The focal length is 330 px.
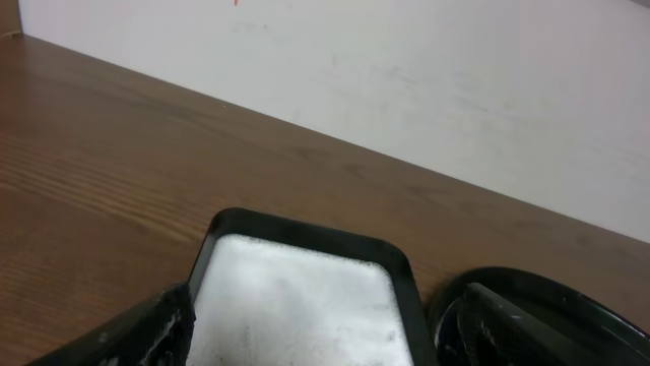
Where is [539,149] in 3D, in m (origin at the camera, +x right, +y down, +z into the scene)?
(0.387, -0.060, 0.594)

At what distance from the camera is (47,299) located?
228mm

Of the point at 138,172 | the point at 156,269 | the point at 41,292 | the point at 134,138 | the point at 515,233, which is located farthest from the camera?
the point at 515,233

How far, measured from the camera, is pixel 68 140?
1.230ft

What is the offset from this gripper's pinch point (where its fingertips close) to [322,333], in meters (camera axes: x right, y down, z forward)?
(-0.002, 0.085, 0.164)

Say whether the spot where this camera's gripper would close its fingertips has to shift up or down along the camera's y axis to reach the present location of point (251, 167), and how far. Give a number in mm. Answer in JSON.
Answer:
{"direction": "up", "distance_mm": 55}

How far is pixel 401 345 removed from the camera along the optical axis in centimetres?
27.0

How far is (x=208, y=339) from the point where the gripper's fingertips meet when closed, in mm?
172

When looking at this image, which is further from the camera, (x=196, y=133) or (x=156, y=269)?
(x=196, y=133)

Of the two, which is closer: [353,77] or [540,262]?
[540,262]

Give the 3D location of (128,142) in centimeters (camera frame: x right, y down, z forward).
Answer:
(-24.6, -5.0, 40.7)

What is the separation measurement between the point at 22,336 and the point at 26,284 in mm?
42

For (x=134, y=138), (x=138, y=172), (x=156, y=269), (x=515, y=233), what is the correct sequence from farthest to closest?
(x=515, y=233)
(x=134, y=138)
(x=138, y=172)
(x=156, y=269)

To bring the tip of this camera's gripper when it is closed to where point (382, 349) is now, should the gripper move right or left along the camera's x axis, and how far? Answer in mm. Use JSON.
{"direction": "right", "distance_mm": 46}

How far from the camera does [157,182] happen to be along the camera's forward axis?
0.364 meters

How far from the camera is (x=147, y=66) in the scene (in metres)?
0.579

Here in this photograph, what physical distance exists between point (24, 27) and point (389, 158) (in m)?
0.674

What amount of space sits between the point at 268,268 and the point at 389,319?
0.115m

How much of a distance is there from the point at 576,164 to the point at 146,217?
697 mm

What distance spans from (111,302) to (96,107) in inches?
12.91

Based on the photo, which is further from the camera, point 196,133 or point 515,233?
point 515,233

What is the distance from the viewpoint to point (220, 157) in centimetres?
44.5

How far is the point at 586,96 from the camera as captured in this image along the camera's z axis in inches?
21.37

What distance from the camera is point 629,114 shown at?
55.2cm

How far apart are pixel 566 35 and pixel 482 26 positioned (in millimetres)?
128

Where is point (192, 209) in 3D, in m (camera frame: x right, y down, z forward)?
(-0.141, 0.028, 0.346)

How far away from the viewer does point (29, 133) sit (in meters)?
0.364
